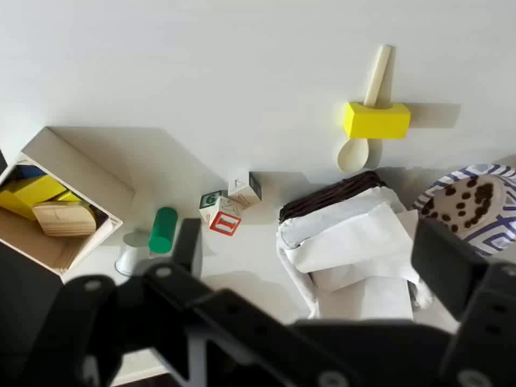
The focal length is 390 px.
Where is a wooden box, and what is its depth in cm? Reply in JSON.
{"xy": [80, 177], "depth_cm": 46.2}
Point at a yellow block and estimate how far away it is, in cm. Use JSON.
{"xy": [377, 121], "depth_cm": 41.8}
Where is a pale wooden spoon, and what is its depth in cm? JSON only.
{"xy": [377, 76], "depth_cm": 41.3}
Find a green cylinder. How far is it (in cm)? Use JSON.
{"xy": [163, 229], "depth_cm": 50.1}
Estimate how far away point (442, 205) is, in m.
0.488
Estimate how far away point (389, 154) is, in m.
0.467
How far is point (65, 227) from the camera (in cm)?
50.3
